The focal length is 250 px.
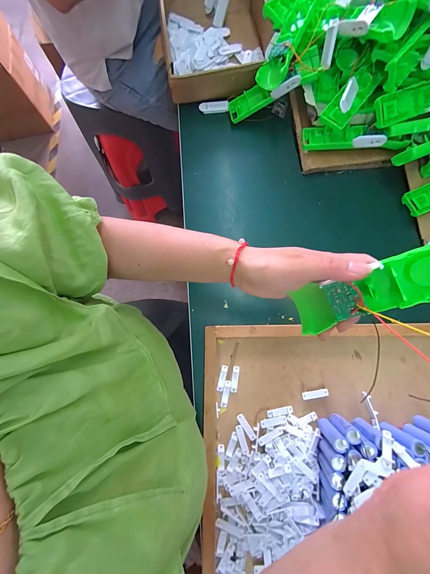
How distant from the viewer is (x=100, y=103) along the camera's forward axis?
0.745 m

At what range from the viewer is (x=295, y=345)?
380mm

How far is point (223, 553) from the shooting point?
32.5 cm

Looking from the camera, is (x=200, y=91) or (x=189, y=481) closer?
(x=189, y=481)

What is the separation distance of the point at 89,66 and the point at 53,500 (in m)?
0.841

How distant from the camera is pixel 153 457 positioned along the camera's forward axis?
230mm

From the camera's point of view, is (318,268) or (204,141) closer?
(318,268)

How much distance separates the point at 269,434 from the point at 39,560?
28.1 centimetres

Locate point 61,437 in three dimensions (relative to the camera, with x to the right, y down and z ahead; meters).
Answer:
(-0.110, 0.107, 0.176)

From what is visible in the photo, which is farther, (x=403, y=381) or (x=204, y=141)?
(x=204, y=141)

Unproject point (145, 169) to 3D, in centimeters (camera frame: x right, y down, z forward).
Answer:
(-26.4, -44.9, 94.5)

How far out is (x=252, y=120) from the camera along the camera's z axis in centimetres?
47.9

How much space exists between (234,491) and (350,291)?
0.308 meters

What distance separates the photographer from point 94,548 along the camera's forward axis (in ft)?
0.516

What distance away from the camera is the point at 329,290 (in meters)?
0.226

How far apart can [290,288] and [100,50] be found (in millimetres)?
737

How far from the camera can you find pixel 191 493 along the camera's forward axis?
0.239 m

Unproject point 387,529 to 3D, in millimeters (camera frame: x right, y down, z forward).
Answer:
(88, 123, 125)

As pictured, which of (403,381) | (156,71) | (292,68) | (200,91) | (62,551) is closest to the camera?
(62,551)

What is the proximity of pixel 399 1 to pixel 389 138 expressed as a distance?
0.173m

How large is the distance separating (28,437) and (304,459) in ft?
1.076

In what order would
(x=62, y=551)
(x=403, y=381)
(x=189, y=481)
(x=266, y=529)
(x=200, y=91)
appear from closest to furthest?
(x=62, y=551), (x=189, y=481), (x=266, y=529), (x=403, y=381), (x=200, y=91)

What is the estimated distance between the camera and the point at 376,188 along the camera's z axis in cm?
43.5
